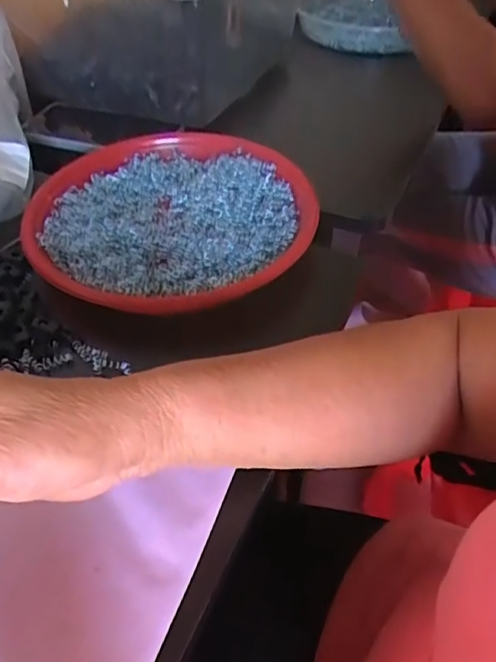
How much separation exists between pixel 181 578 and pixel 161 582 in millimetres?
10

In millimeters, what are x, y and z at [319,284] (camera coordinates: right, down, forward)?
(68, -44, 525)

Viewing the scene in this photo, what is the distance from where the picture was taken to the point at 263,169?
507 millimetres

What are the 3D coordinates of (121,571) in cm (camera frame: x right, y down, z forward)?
(-6.5, 12.3, 28.1)

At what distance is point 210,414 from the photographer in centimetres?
26.3

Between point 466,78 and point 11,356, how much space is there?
572 mm

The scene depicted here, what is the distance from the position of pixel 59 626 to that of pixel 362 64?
0.745 m

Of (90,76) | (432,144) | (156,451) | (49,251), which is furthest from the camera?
(432,144)

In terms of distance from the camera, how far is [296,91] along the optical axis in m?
0.853

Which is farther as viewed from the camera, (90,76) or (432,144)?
(432,144)

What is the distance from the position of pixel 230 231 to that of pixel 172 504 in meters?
0.230

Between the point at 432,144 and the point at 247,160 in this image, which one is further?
the point at 432,144

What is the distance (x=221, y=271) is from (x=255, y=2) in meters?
0.456

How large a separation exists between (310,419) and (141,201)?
0.980 ft

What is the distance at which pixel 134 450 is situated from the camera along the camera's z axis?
243 mm

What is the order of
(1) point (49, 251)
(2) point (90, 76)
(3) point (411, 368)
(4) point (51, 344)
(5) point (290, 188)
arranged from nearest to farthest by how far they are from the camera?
(3) point (411, 368)
(4) point (51, 344)
(1) point (49, 251)
(5) point (290, 188)
(2) point (90, 76)

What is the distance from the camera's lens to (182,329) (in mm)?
435

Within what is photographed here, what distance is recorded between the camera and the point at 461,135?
2.812ft

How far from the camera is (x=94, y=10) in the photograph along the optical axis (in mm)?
551

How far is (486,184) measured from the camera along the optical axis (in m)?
0.808

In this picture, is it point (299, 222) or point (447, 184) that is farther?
point (447, 184)

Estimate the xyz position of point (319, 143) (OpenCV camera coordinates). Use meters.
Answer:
(0.125, -0.329, 0.980)

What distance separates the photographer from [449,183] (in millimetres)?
960
